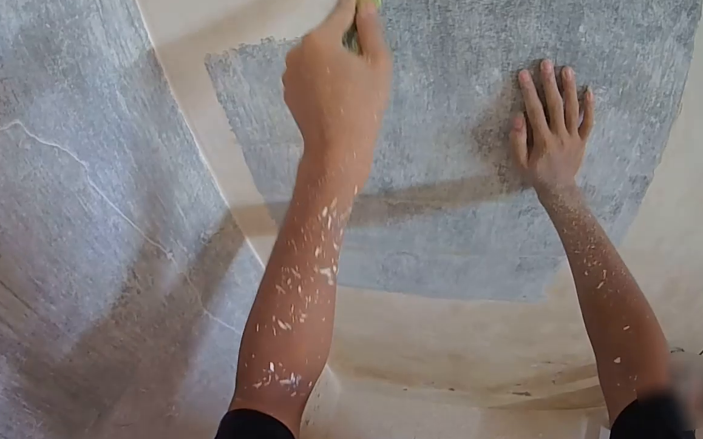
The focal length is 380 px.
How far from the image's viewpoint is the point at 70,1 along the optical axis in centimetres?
29.3

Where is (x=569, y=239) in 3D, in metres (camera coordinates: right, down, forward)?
(0.250, 0.029, 0.377)

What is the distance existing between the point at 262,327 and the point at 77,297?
0.976 ft

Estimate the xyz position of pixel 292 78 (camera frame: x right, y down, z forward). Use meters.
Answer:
(-0.044, -0.104, 0.260)

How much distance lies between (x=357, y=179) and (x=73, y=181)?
14.18 inches

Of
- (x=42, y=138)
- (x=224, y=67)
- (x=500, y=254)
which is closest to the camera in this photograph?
(x=42, y=138)

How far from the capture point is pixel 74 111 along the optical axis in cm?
34.7

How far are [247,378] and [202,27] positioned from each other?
16.49 inches

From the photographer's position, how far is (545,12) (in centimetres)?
30.1

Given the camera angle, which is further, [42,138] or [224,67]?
[224,67]

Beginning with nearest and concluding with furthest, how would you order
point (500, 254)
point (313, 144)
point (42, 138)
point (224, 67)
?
point (313, 144) < point (42, 138) < point (224, 67) < point (500, 254)

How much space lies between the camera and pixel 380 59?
25.7cm

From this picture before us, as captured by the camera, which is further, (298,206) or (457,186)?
(457,186)

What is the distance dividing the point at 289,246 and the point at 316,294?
0.045 m

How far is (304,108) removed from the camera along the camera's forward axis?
0.263m

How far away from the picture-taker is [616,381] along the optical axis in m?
0.264

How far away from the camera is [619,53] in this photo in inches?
11.83

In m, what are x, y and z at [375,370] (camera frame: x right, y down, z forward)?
(0.086, 0.540, 1.257)

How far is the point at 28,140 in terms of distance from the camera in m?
0.293

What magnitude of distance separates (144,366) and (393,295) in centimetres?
53.1

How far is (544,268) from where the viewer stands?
2.013 ft

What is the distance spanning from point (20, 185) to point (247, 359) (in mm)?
314

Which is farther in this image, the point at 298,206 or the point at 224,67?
the point at 224,67
